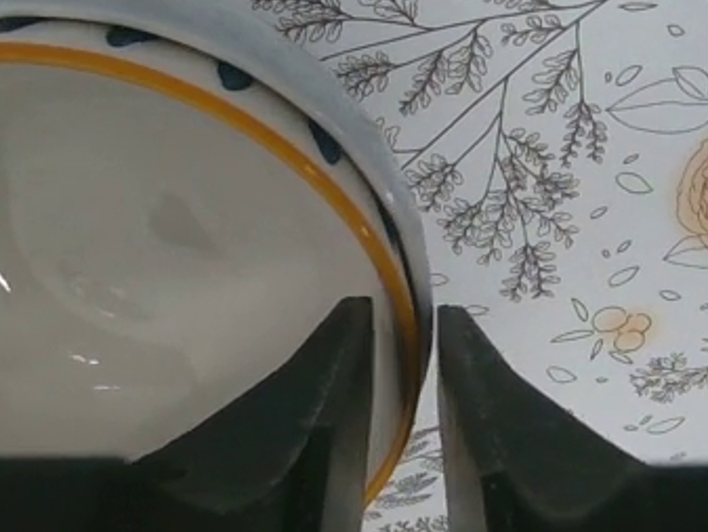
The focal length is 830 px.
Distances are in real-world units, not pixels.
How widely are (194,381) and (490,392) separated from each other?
111mm

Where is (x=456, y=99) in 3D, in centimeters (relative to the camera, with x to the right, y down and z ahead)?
(2.4, -3.9, 18.9)

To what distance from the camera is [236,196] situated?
0.184m

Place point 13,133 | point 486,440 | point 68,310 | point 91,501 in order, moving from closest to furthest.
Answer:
point 91,501
point 486,440
point 13,133
point 68,310

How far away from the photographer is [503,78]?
0.609 feet

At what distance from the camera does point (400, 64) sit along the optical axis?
18.5 cm

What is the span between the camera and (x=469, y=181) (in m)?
0.201

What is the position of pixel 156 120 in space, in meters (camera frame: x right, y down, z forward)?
(-0.041, -0.030, 0.173)

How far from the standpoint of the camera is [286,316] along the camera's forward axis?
7.68 inches

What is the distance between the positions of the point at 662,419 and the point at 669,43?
11.6 centimetres

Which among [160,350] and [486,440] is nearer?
[486,440]

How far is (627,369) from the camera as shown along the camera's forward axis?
231 mm

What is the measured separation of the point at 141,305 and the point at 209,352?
0.019 metres

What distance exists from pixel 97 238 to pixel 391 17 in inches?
3.20

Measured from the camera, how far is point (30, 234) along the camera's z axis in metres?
0.181

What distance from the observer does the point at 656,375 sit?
0.232 meters

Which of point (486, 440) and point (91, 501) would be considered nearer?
point (91, 501)

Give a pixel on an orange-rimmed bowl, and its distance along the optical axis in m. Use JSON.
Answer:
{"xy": [47, 255], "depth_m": 0.184}
